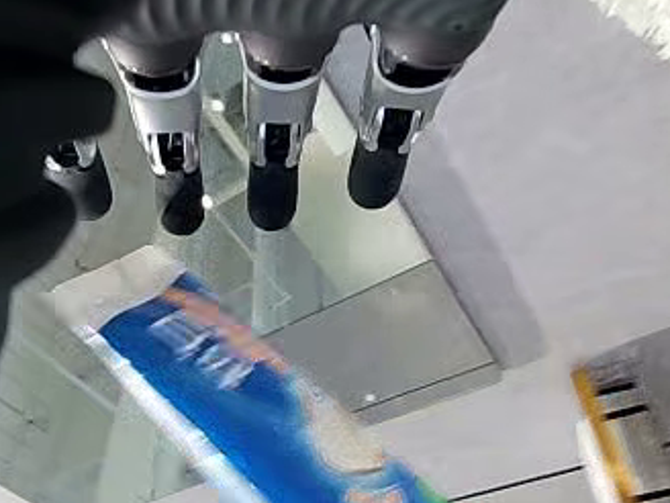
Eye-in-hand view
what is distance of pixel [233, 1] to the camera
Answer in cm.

8.7 centimetres

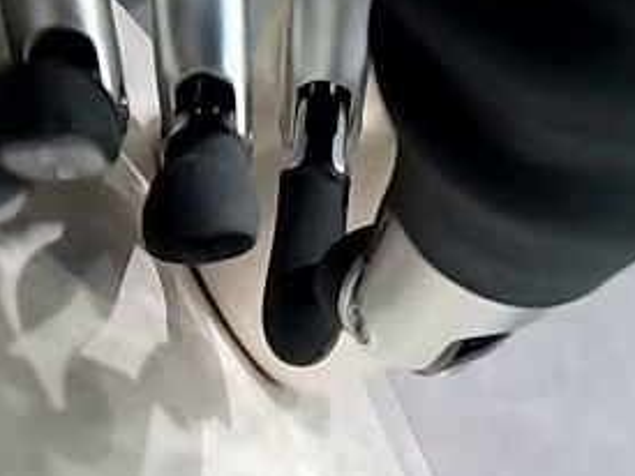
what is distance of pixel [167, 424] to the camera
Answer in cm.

10.9 centimetres

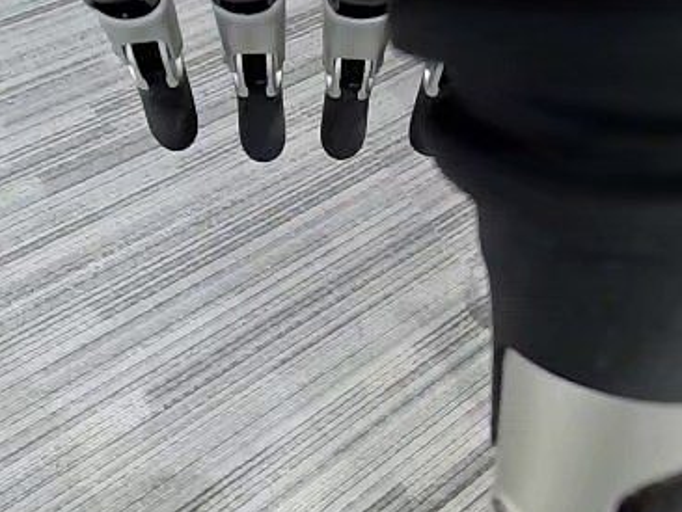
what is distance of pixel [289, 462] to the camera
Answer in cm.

58.9 centimetres

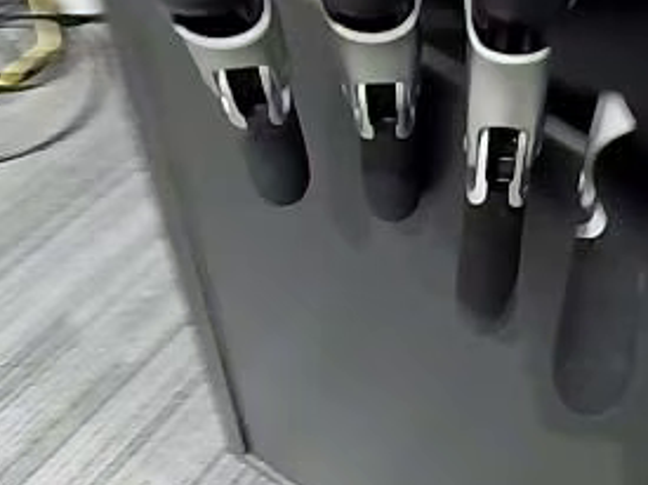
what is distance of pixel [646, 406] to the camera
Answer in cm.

19.9 centimetres

